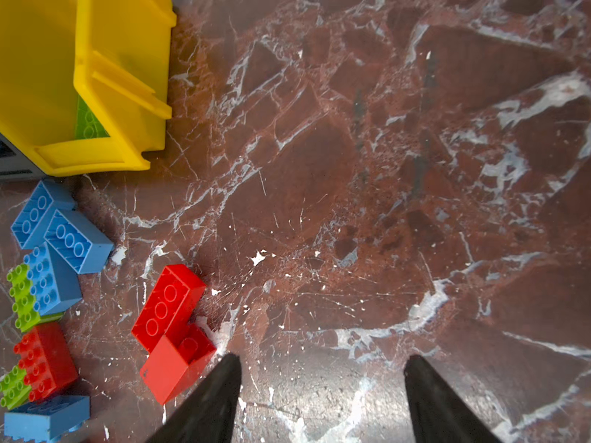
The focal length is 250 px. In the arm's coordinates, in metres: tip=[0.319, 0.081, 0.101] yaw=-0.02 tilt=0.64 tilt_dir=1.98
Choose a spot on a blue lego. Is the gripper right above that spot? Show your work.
Blue lego: pixel (74, 236)
Where the gripper would land: (359, 311)
Gap right in the picture ≈ -0.273 m
Gap up in the picture ≈ 0.053 m
Picture right, in the arm's axes = (cos(yaw), sin(yaw)) = (cos(-0.02), sin(-0.02)) = (1.000, -0.020)
Picture up, in the arm's axes = (-sin(yaw), cos(yaw)) = (0.020, 1.000)
Move = gap right × picture right + gap up × picture up = -0.273 × (1.000, -0.020) + 0.053 × (0.020, 1.000) = (-0.272, 0.058) m
Goal = tip + move = (0.319, 0.081) + (-0.272, 0.058) = (0.047, 0.139) m
Distance to move = √((-0.272)² + 0.058²) = 0.278 m
Lined up (within 0.02 m)? 0.278 ≥ 0.02, so no
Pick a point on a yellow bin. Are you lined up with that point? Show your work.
Yellow bin: pixel (61, 50)
Where the gripper would land: (359, 311)
Gap right in the picture ≈ -0.280 m
Gap up in the picture ≈ 0.220 m
Picture right, in the arm's axes = (cos(yaw), sin(yaw)) = (cos(-0.02), sin(-0.02)) = (1.000, -0.020)
Picture up, in the arm's axes = (-sin(yaw), cos(yaw)) = (0.020, 1.000)
Move = gap right × picture right + gap up × picture up = -0.280 × (1.000, -0.020) + 0.220 × (0.020, 1.000) = (-0.276, 0.226) m
Goal = tip + move = (0.319, 0.081) + (-0.276, 0.226) = (0.043, 0.307) m
Distance to move = √((-0.276)² + 0.226²) = 0.357 m
Lined up (within 0.02 m)? 0.357 ≥ 0.02, so no
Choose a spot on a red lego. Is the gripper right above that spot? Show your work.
Red lego: pixel (46, 360)
Where the gripper would land: (359, 311)
Gap right in the picture ≈ -0.305 m
Gap up in the picture ≈ -0.062 m
Picture right, in the arm's axes = (cos(yaw), sin(yaw)) = (cos(-0.02), sin(-0.02)) = (1.000, -0.020)
Picture up, in the arm's axes = (-sin(yaw), cos(yaw)) = (0.020, 1.000)
Move = gap right × picture right + gap up × picture up = -0.305 × (1.000, -0.020) + (-0.062) × (0.020, 1.000) = (-0.306, -0.056) m
Goal = tip + move = (0.319, 0.081) + (-0.306, -0.056) = (0.013, 0.025) m
Distance to move = √((-0.306)² + (-0.056)²) = 0.311 m
Lined up (within 0.02 m)? 0.311 ≥ 0.02, so no
